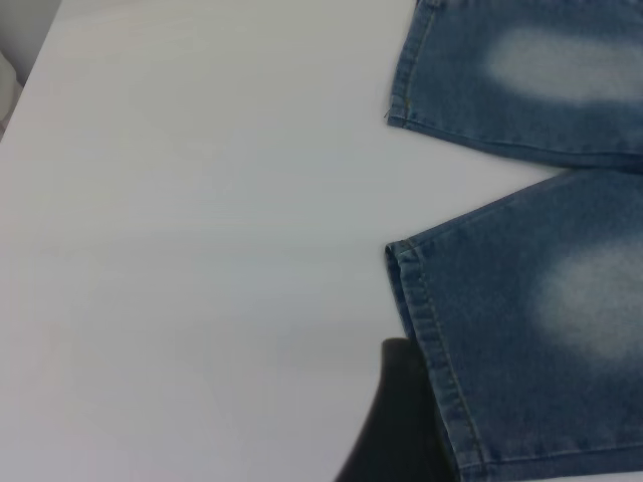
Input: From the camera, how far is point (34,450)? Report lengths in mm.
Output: Point (34,450) sits about 436 millimeters away.
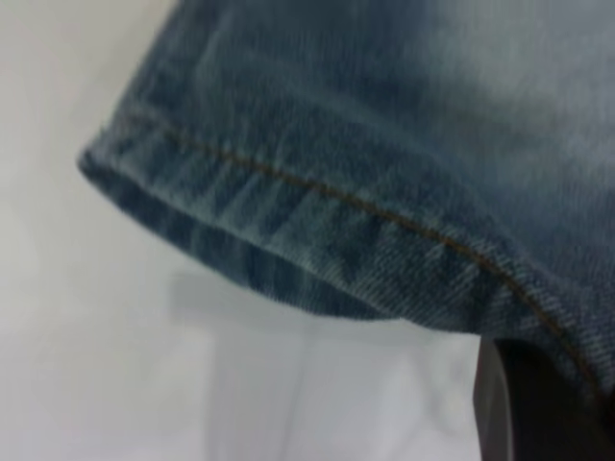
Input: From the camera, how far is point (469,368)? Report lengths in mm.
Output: Point (469,368) sits about 272 millimeters away.
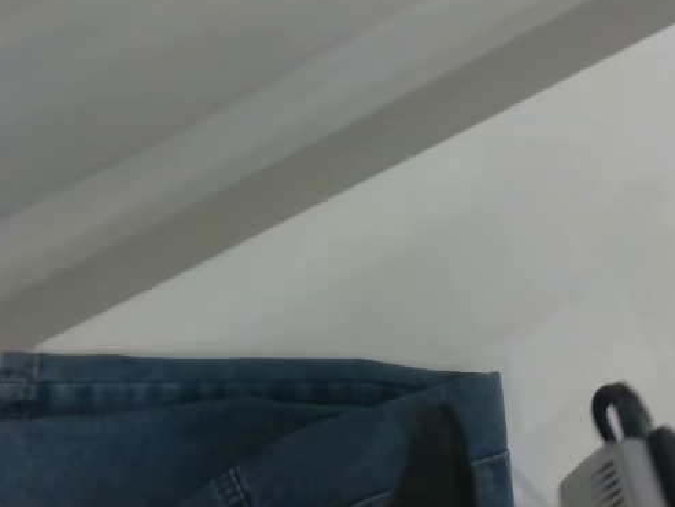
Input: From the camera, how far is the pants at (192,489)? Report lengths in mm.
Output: The pants at (192,489) sits about 431 millimeters away.
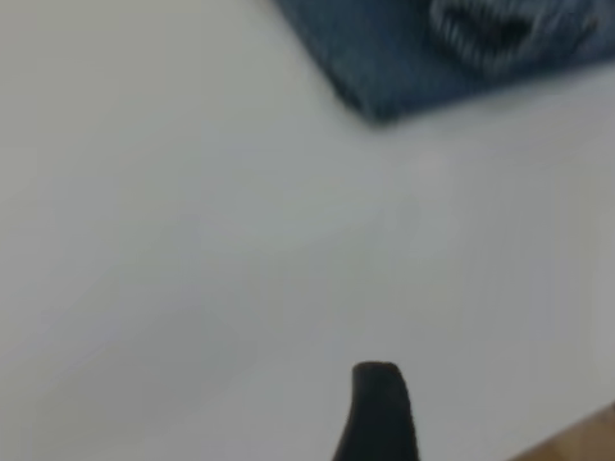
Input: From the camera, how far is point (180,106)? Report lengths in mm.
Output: Point (180,106) sits about 436 millimeters away.
